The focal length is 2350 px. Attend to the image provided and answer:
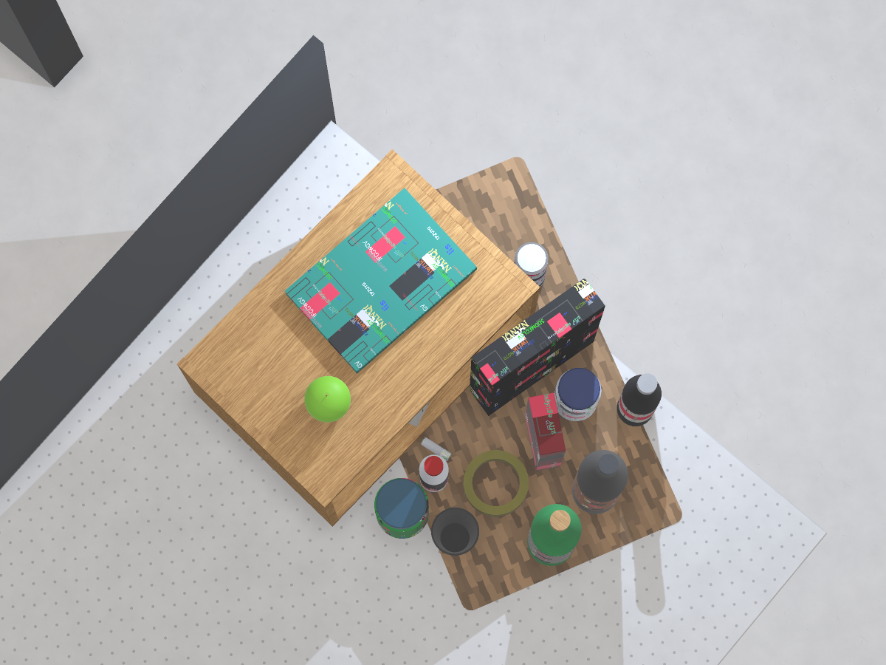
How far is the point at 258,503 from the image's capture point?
12.333 feet

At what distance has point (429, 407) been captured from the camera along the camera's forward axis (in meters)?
3.773

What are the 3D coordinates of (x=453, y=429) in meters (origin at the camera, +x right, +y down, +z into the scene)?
(0.017, 0.156, 3.781)

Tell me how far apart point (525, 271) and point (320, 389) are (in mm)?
422

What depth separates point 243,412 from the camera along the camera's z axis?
139.00 inches

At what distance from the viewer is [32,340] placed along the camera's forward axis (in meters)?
4.517

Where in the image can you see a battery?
(435, 448)

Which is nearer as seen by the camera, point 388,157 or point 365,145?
point 388,157

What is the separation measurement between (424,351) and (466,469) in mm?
280

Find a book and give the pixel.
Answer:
(380, 280)

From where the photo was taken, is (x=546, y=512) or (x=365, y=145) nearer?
(x=546, y=512)

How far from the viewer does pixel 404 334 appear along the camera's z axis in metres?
3.554

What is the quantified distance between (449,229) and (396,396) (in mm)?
270

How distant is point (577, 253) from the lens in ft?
14.928

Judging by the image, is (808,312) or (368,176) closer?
(368,176)

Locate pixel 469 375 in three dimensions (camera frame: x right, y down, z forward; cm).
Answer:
(4.2, 7.0, 378.4)

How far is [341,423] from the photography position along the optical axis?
352.7 cm

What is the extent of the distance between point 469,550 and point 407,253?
51.0 cm

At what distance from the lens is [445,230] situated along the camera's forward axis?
141.15 inches
